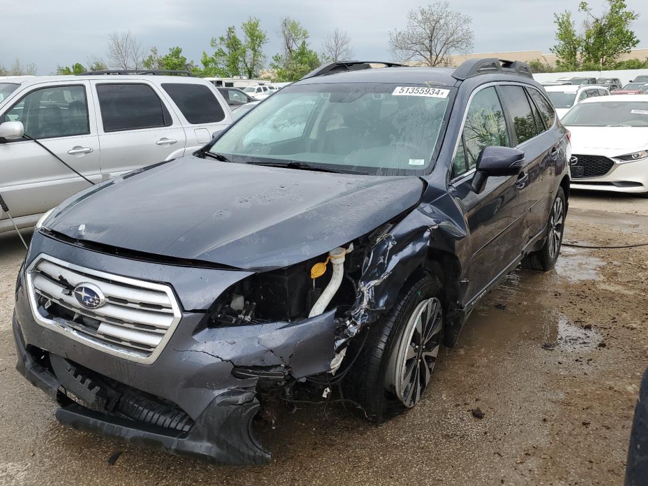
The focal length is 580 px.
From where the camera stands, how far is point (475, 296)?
3.62 meters

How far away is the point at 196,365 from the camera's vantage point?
220 centimetres

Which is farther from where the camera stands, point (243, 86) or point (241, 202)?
point (243, 86)

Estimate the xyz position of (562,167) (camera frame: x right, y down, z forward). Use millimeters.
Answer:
(2152, -684, 5273)

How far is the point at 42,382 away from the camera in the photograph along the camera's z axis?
8.38 feet

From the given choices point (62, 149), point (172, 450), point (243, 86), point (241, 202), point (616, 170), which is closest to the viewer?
point (172, 450)

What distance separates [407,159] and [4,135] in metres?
3.85

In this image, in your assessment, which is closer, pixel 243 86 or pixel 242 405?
pixel 242 405

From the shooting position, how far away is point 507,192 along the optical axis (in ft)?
12.7

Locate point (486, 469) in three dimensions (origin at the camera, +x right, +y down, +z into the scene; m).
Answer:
(0.76, 1.06, 2.73)

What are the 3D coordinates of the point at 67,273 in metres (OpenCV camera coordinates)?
(-1.10, 0.13, 2.47)

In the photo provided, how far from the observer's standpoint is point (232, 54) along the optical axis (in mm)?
55883

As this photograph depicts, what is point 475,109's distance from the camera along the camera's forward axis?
3.76 meters

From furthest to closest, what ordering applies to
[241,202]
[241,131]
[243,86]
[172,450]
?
[243,86]
[241,131]
[241,202]
[172,450]

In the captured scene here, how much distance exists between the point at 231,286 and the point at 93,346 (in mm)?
644

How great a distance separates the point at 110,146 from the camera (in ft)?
20.3

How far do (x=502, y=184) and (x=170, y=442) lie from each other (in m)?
2.60

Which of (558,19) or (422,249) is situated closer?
(422,249)

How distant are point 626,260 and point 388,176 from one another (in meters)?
4.00

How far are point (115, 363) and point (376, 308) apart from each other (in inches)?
44.0

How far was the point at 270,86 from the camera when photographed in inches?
1600

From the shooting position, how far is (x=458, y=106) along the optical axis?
11.7 feet

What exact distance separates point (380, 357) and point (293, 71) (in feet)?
186
